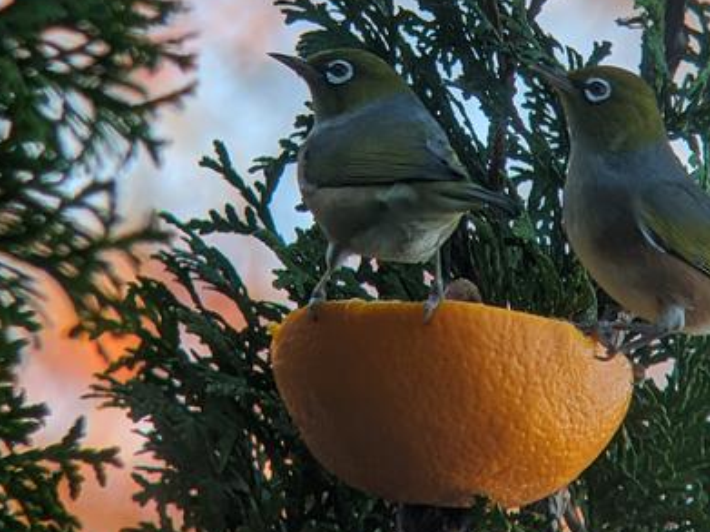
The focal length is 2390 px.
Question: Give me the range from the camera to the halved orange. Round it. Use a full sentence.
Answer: Measured from the camera, the halved orange is 51 centimetres away.

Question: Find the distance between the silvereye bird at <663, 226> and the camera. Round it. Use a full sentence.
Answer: Relative to the camera, the silvereye bird at <663, 226> sits at a depth of 56 centimetres.

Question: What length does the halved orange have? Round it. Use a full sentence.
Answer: Tip to tip, the halved orange measures about 7 centimetres.

